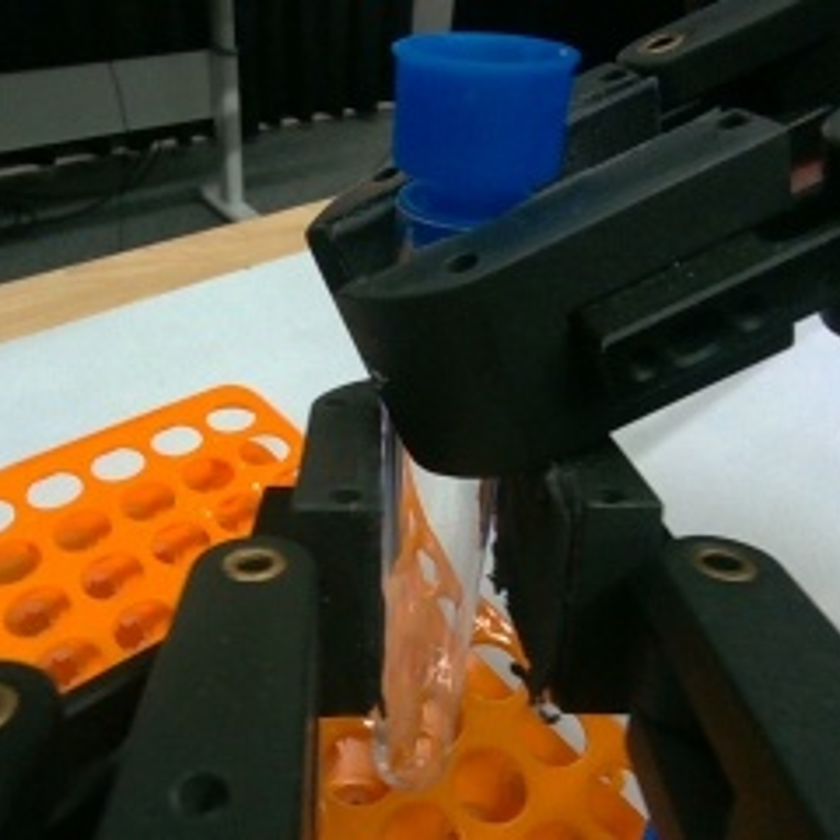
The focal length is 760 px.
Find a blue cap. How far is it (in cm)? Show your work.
Position in the image: (481, 82)
Endpoints: (397, 129), (565, 129)
Span in the image = 565 - 397 = 168 px
Real span ~ 1.4 cm
Distance from the camera = focal length * real span / span in the image = 760 * 1.4 / 168 = 6.3 cm
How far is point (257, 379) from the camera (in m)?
0.387
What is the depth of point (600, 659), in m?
0.081
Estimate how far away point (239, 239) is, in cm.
55.3
